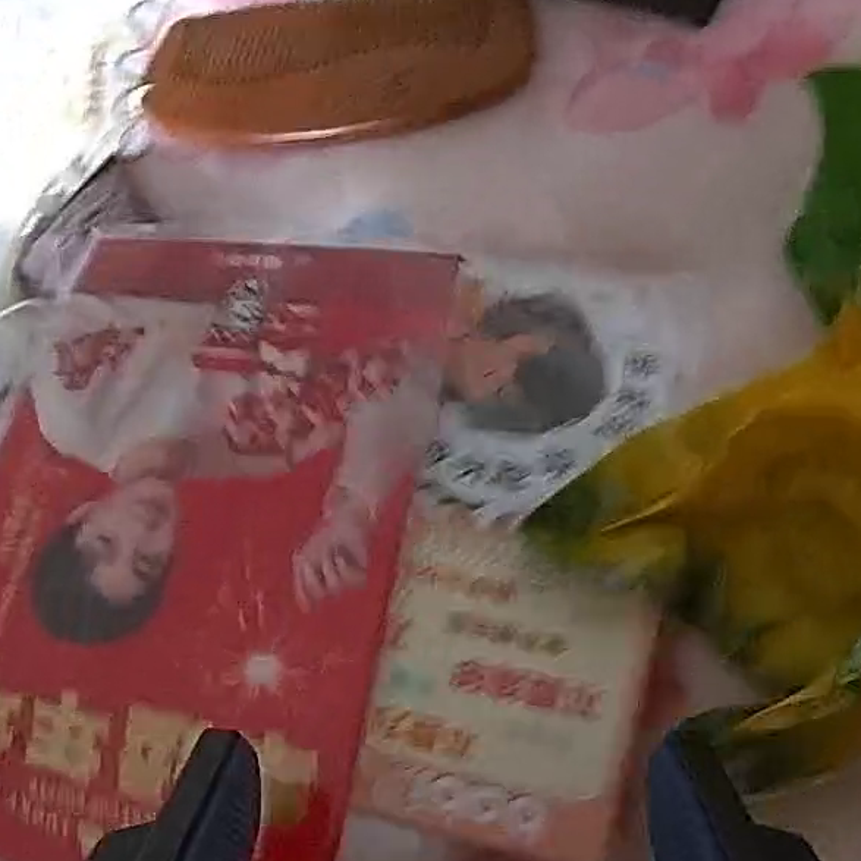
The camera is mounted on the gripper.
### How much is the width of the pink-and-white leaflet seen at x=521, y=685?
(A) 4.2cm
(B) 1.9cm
A

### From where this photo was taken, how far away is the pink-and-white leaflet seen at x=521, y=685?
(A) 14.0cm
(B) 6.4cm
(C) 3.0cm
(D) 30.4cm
A

